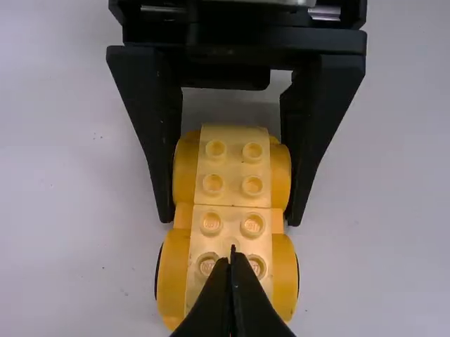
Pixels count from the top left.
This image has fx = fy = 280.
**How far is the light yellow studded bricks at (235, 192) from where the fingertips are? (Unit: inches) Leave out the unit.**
1.3

